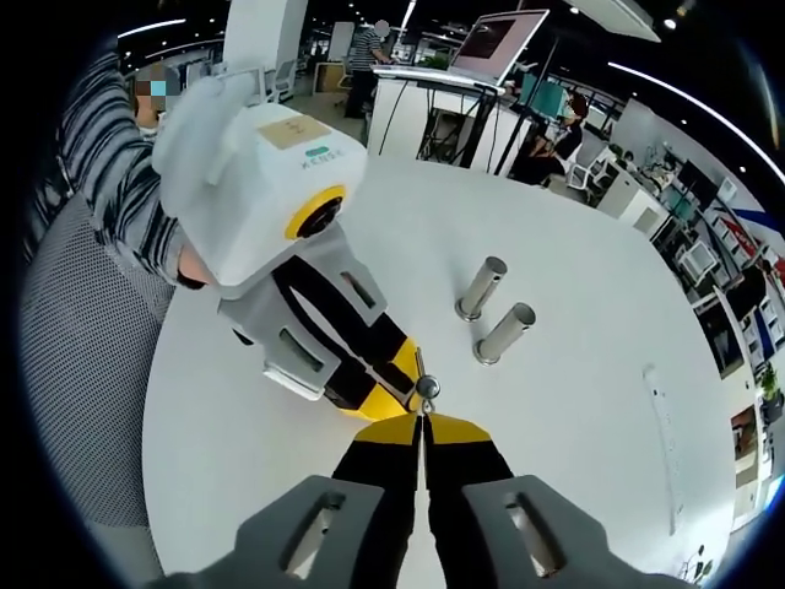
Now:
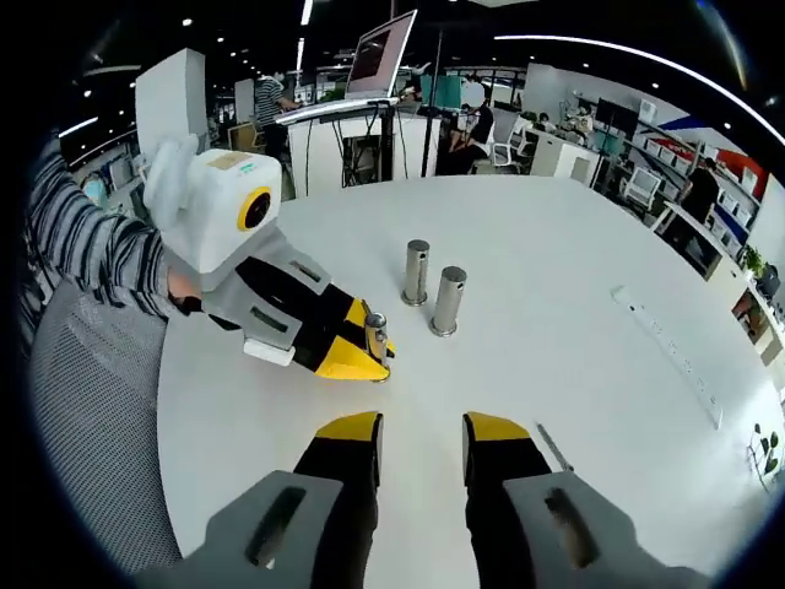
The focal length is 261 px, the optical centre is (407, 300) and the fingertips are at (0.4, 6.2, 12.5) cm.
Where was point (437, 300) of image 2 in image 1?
[494, 329]
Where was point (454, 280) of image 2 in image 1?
[523, 321]
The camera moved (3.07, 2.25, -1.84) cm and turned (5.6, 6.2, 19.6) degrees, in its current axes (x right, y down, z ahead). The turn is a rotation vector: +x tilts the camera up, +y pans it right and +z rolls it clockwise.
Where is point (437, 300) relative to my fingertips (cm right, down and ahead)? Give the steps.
Same point in image 1: (494, 329)
Lens distortion: too large to triangulate
Depth by eye ≈ 21.9 cm
Right of the camera = (x − centre x) × depth / focal length = (437 − 407) × 21.9 / 261 = 2.5 cm
Down from the camera = (y − centre y) × depth / focal length = (300 − 300) × 21.9 / 261 = 0.0 cm
Offset = (right, down, depth) − fingertips = (2.5, 0.0, 21.9) − (0.4, 6.2, 12.5) = (2.1, -6.2, 9.4) cm
Between the fingers? no
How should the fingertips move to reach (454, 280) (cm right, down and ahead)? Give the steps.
Same point in image 1: (523, 321)
Lens distortion: too large to triangulate
Depth by eye ≈ 19.4 cm
Right of the camera = (x − centre x) × depth / focal length = (454 − 407) × 19.4 / 261 = 3.5 cm
Down from the camera = (y − centre y) × depth / focal length = (280 − 300) × 19.4 / 261 = -1.5 cm
Offset = (right, down, depth) − fingertips = (3.5, -1.5, 19.4) − (0.4, 6.2, 12.5) = (3.1, -7.7, 6.9) cm
Between the fingers? no
